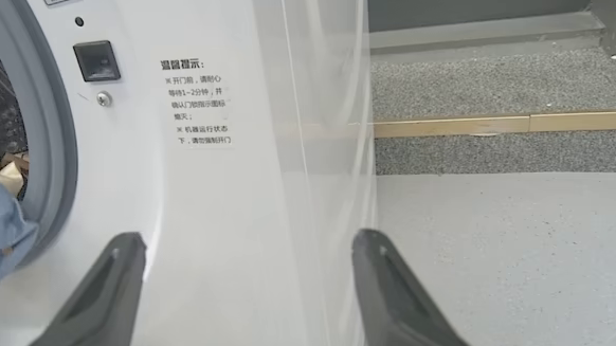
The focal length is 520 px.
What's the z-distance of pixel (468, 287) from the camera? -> Approx. 77.0 cm
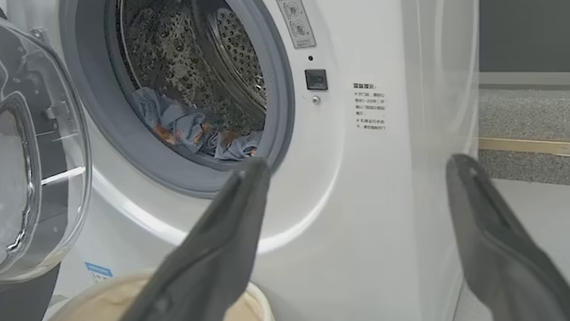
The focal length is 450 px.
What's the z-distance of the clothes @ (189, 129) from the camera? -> Approx. 68.6 cm
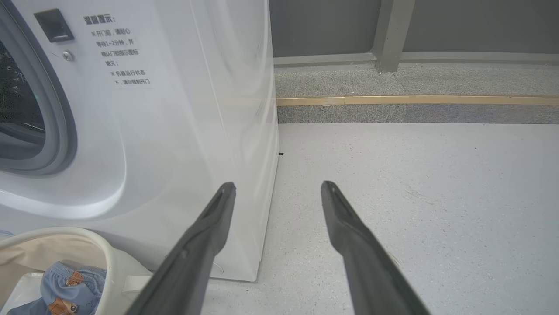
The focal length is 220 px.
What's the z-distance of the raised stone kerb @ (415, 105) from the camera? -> Approx. 81.9 cm
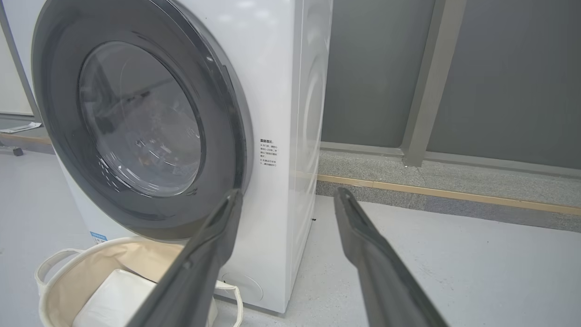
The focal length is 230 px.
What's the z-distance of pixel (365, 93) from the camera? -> Approx. 120.3 cm
